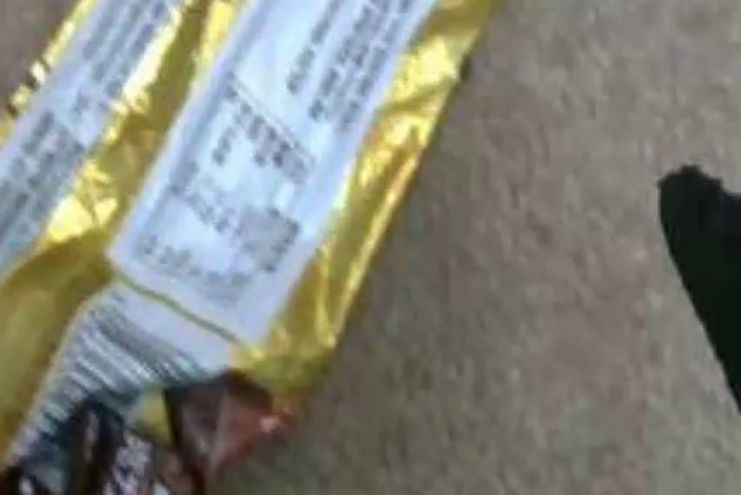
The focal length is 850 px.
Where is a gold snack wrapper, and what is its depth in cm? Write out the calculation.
Location: (195, 171)
Opposite edges: (80, 0), (413, 169)
Span in the image = √((413 - 80)² + (169 - 0)²) = 373 px
Real span ≈ 7.3 cm
Distance = focal length · real span / span in the image = 850 · 7.3 / 373 = 16.6 cm
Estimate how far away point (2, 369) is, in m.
0.153
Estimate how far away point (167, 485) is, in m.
0.154
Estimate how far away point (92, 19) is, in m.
0.173
